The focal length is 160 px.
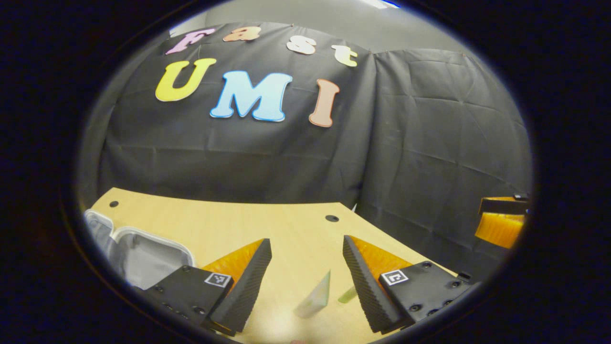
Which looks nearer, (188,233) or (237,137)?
(188,233)

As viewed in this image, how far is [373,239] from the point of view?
1.470ft

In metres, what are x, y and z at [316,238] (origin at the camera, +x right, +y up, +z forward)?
(0.033, -0.221, 0.429)

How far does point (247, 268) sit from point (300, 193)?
2.441 ft

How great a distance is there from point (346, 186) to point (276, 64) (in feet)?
3.097

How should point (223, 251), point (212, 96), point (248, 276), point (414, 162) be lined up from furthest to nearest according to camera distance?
point (414, 162) > point (212, 96) > point (223, 251) > point (248, 276)

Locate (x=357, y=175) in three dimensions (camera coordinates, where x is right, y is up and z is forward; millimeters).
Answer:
(329, -4, 922)

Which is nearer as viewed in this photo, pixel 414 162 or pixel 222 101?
pixel 222 101

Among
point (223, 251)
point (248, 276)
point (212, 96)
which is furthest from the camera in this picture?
point (212, 96)

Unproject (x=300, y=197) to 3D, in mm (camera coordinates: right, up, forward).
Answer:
(-30, -140, 823)

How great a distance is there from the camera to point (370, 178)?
0.879m

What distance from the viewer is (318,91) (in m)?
0.765

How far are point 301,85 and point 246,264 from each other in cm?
90.9

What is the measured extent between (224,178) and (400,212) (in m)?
1.032

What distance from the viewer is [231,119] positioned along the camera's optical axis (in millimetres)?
640

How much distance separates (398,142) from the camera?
83.1cm

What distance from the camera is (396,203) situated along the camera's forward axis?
81.2 centimetres

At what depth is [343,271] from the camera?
11.46 inches

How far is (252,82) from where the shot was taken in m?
0.634

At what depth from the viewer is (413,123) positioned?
0.743m

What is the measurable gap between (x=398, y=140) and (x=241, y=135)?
0.920 meters

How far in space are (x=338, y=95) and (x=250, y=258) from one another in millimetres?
988

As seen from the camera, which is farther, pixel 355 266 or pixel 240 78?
pixel 240 78
